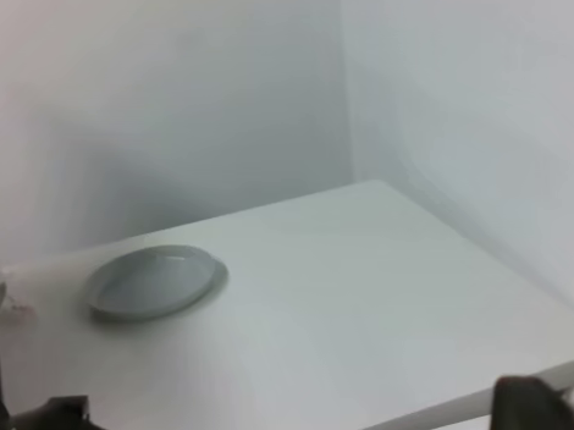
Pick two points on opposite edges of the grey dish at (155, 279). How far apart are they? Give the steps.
Actual span ≈ 17.5 cm
Edge pixels: (85, 302), (223, 263)
Span in the image = sqrt((223 - 85)^2 + (302 - 263)^2) = 143 px
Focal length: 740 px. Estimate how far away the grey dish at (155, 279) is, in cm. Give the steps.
Distance from the camera = focal length * actual span / span in the image = 740 * 17.5 / 143 = 90.6 cm
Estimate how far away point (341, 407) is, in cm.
69.6
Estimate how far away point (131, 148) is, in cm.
116.7
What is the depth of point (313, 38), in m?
1.171
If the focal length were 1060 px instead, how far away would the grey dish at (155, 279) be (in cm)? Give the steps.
Distance from the camera = focal length * actual span / span in the image = 1060 * 17.5 / 143 = 129.7 cm
